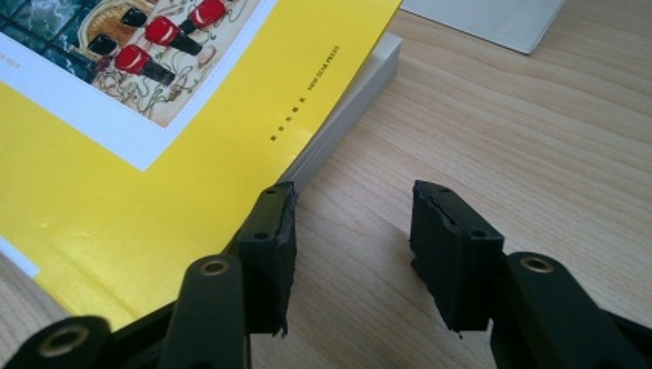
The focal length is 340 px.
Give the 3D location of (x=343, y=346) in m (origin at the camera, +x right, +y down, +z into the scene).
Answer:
(0.005, 0.046, 0.094)

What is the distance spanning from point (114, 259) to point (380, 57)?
0.117m

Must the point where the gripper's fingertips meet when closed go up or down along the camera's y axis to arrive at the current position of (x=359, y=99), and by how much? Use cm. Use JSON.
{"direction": "up", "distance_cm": 3.9}

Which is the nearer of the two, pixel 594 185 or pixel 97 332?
pixel 97 332

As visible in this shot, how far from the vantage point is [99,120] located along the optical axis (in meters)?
0.115

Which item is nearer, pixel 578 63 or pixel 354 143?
pixel 354 143

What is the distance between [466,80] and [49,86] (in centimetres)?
16.9

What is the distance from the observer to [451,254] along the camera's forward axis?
2.82 inches

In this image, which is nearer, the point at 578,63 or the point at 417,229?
the point at 417,229

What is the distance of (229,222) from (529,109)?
13.2 centimetres

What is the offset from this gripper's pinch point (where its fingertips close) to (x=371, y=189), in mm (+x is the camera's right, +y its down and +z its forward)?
(8, -4, 9)

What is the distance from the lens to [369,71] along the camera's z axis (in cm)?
12.9

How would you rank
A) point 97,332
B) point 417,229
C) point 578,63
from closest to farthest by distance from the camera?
point 97,332, point 417,229, point 578,63

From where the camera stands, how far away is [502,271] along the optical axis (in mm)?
68

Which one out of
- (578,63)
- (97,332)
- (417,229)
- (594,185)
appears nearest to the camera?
(97,332)

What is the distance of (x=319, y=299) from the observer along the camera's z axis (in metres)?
0.100

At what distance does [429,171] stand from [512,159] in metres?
0.034

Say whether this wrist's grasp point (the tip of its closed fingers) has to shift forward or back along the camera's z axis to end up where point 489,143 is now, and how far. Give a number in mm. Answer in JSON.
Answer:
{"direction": "forward", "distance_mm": 20}

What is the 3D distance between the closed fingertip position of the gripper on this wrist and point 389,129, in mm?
41

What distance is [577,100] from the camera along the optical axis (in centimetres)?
14.5

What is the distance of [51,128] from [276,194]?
9.2cm

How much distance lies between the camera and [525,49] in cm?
16.2

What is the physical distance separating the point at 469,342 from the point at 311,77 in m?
0.095

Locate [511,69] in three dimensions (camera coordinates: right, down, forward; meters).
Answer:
(0.087, -0.054, 0.156)

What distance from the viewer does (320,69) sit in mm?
114

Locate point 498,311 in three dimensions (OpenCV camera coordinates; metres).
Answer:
(0.035, 0.026, 0.068)

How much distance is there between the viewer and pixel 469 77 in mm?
153
